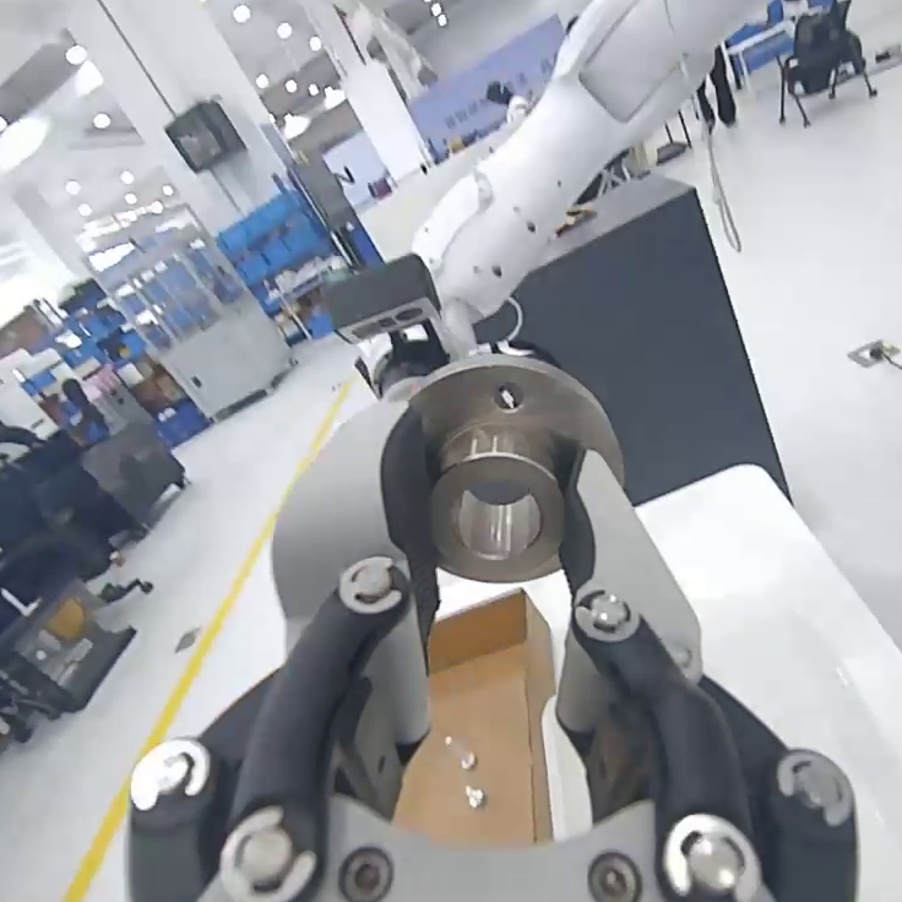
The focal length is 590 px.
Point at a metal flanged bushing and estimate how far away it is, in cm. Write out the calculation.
Pixel: (505, 423)
Endpoints: (505, 355), (539, 577)
Span in the image = √((539 − 505)² + (577 − 355)²) = 225 px
True span ≈ 5.1 cm
Distance from the camera = focal length × true span / span in the image = 590 × 5.1 / 225 = 13.4 cm
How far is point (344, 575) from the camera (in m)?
0.092
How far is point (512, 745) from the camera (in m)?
0.529
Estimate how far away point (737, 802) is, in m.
0.066
